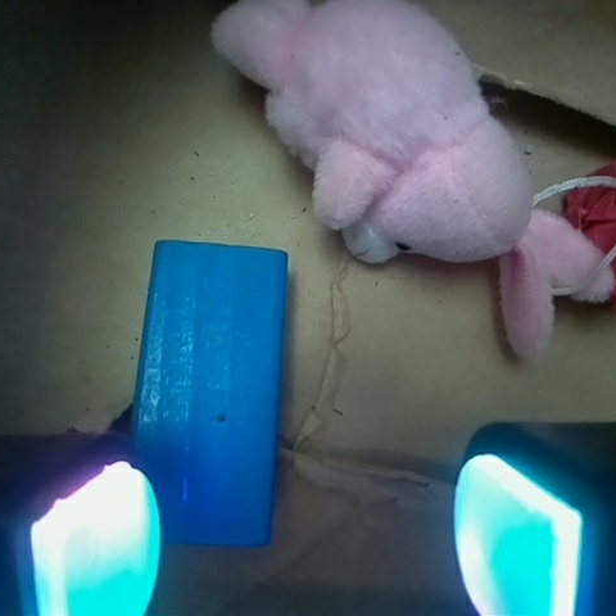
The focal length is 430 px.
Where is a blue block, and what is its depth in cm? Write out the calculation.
Pixel: (207, 390)
Edges: (197, 543), (217, 245)
Apparent span = √((217 - 197)² + (543 - 245)²) = 299 px
Physical span ≈ 6.3 cm
Depth = focal length · physical span / apparent span = 430 · 6.3 / 299 = 9.1 cm
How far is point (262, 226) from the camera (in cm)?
11.4
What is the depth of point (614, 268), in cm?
9.4
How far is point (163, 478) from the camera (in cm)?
8.6
